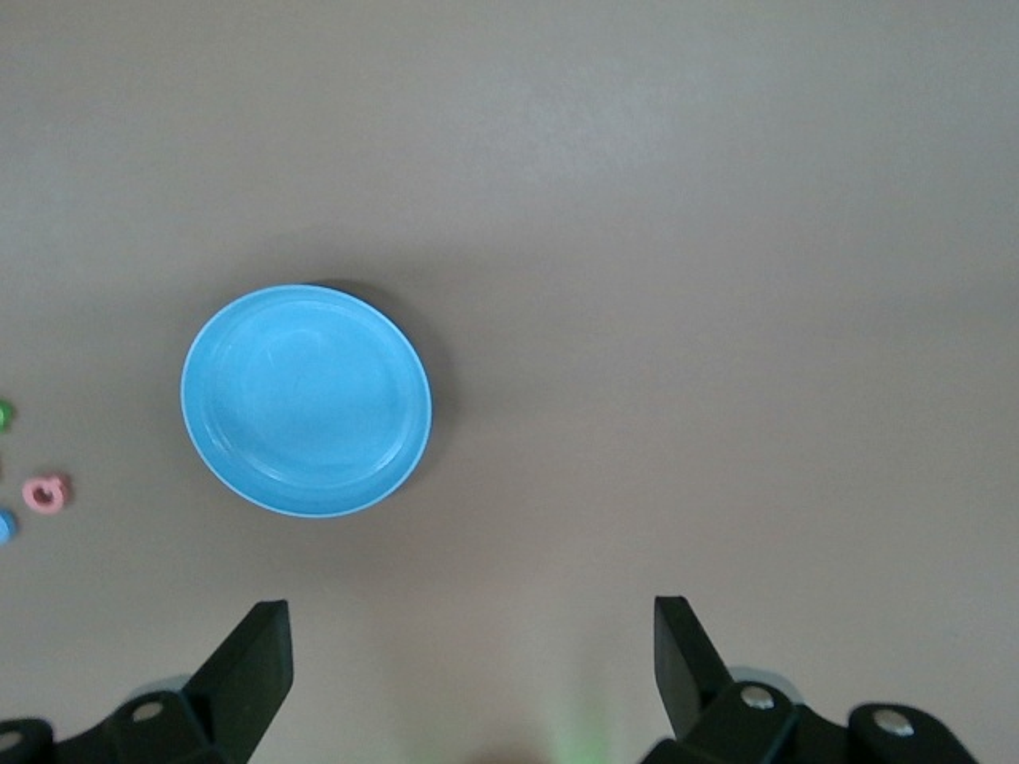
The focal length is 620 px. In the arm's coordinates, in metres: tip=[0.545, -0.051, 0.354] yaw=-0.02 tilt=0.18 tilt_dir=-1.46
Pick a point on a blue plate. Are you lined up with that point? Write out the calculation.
Blue plate: at (306, 400)
Going straight down, the gripper lands at: (484, 331)
Offset right in the picture: about -0.149 m
Offset up in the picture: about -0.055 m
Picture right, in the arm's axes = (cos(yaw), sin(yaw)) = (cos(-0.02), sin(-0.02)) = (1.000, -0.020)
Picture up, in the arm's axes = (-sin(yaw), cos(yaw)) = (0.020, 1.000)
Move = offset right * picture right + offset up * picture up = -0.149 * (1.000, -0.020) + (-0.055) * (0.020, 1.000) = (-0.150, -0.052) m
Goal = tip + move = (0.545, -0.051) + (-0.150, -0.052) = (0.395, -0.103) m
Distance to move = sqrt((-0.150)^2 + (-0.052)^2) = 0.159 m
Lined up (within 0.02 m)? 0.159 >= 0.02, so no
